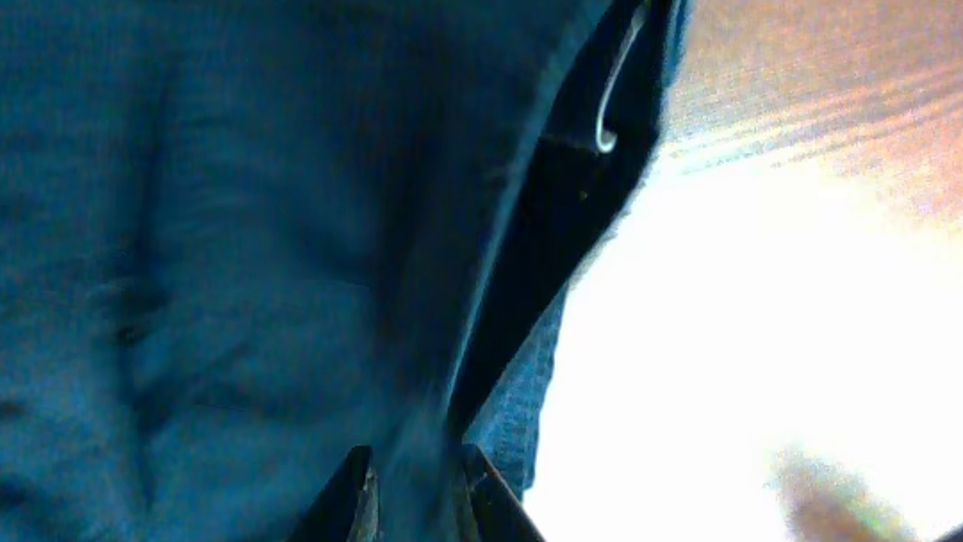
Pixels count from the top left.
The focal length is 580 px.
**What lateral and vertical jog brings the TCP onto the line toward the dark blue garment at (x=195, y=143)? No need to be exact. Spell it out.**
Left by nine centimetres, up by two centimetres

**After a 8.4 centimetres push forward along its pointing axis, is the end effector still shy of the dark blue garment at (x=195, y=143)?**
Yep

